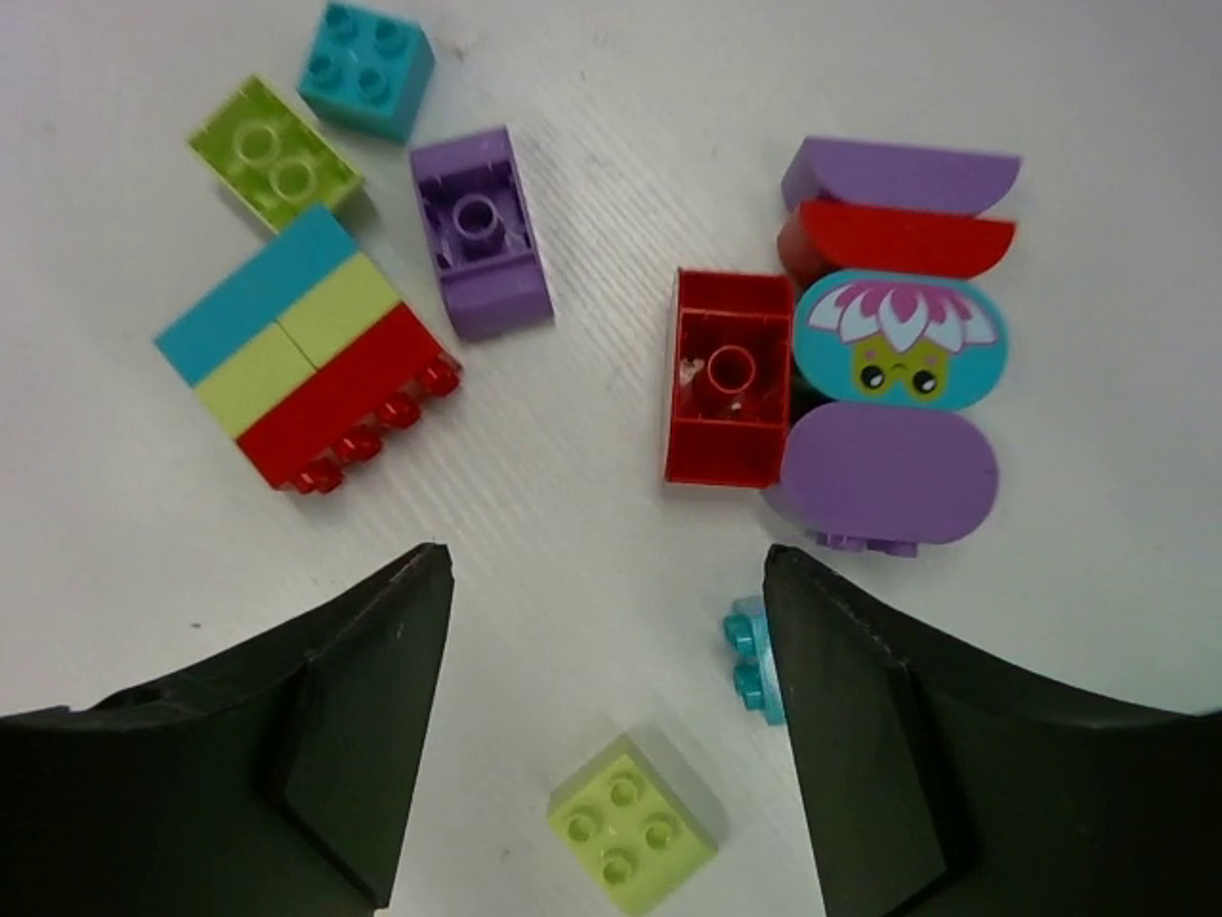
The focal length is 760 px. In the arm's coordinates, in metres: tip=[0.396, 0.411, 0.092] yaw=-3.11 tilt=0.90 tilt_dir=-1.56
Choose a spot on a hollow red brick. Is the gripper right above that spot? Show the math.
Hollow red brick: at (730, 373)
Going straight down, the gripper lands at: (601, 534)
Gap right in the picture ≈ 0.035 m
Gap up in the picture ≈ 0.047 m
Picture right, in the arm's axes = (cos(yaw), sin(yaw)) = (cos(-3.11), sin(-3.11)) = (-1.000, -0.032)
Picture up, in the arm's axes = (-sin(yaw), cos(yaw)) = (0.032, -1.000)
Move = gap right * picture right + gap up * picture up = 0.035 * (-1.000, -0.032) + 0.047 * (0.032, -1.000) = (-0.033, -0.048) m
New position = tip + move = (0.396, 0.411) + (-0.033, -0.048) = (0.363, 0.363) m
Distance to move = sqrt((-0.033)^2 + (-0.048)^2) = 0.058 m
Lined up (within 0.02 m)? 0.058 >= 0.02, so no
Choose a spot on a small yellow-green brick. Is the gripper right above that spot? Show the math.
Small yellow-green brick: at (631, 824)
Going straight down, the gripper lands at: (601, 534)
Gap right in the picture ≈ 0.007 m
Gap up in the picture ≈ -0.084 m
Picture right, in the arm's axes = (cos(yaw), sin(yaw)) = (cos(-3.11), sin(-3.11)) = (-1.000, -0.032)
Picture up, in the arm's axes = (-sin(yaw), cos(yaw)) = (0.032, -1.000)
Move = gap right * picture right + gap up * picture up = 0.007 * (-1.000, -0.032) + (-0.084) * (0.032, -1.000) = (-0.010, 0.084) m
New position = tip + move = (0.396, 0.411) + (-0.010, 0.084) = (0.386, 0.495) m
Distance to move = sqrt((-0.010)^2 + 0.084^2) = 0.085 m
Lined up (within 0.02 m)? 0.085 >= 0.02, so no
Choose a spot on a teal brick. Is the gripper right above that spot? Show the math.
Teal brick: at (755, 660)
Going straight down, the gripper lands at: (601, 534)
Gap right in the picture ≈ 0.045 m
Gap up in the picture ≈ -0.035 m
Picture right, in the arm's axes = (cos(yaw), sin(yaw)) = (cos(-3.11), sin(-3.11)) = (-1.000, -0.032)
Picture up, in the arm's axes = (-sin(yaw), cos(yaw)) = (0.032, -1.000)
Move = gap right * picture right + gap up * picture up = 0.045 * (-1.000, -0.032) + (-0.035) * (0.032, -1.000) = (-0.046, 0.034) m
New position = tip + move = (0.396, 0.411) + (-0.046, 0.034) = (0.350, 0.445) m
Distance to move = sqrt((-0.046)^2 + 0.034^2) = 0.057 m
Lined up (within 0.02 m)? 0.057 >= 0.02, so no
